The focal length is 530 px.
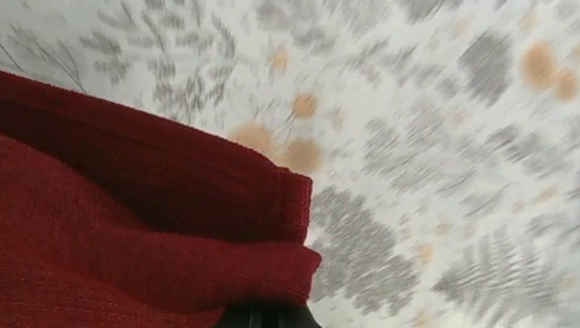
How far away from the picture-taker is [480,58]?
0.47m

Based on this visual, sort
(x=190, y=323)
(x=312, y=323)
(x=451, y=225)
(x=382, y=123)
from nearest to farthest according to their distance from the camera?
1. (x=312, y=323)
2. (x=190, y=323)
3. (x=382, y=123)
4. (x=451, y=225)

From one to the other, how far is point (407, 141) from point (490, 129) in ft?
0.29

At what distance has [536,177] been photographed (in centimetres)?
50.0

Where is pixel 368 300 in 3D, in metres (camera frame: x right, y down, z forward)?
(0.065, 0.112, 0.430)

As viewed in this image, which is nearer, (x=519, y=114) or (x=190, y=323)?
(x=190, y=323)

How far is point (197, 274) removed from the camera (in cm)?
13.6

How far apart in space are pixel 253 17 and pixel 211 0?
31 millimetres

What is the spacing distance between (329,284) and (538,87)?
0.883ft

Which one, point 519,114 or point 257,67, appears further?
point 519,114

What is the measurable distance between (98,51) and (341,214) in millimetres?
210

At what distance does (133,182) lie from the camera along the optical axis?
158 mm

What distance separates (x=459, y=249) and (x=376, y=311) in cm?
9.7

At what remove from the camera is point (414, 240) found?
44.7cm

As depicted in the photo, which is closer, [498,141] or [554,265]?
[498,141]

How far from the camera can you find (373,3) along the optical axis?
0.42 metres

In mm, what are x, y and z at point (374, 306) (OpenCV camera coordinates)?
(70, 118, 433)

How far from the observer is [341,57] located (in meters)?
0.41

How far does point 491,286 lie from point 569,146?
15.7 cm

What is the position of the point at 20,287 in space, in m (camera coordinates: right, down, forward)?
(-0.082, 0.038, 0.157)

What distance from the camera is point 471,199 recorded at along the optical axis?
18.51 inches

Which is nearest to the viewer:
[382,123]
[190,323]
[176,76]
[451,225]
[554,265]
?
[190,323]

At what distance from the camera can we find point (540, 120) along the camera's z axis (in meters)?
0.50
